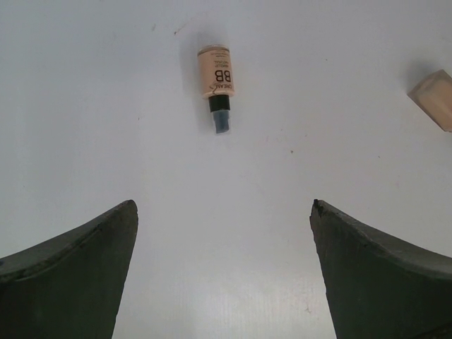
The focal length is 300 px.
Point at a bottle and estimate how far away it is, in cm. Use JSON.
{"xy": [213, 54], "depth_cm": 32.8}
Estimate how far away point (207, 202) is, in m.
0.36
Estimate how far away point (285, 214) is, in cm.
36.3
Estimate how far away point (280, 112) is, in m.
0.36
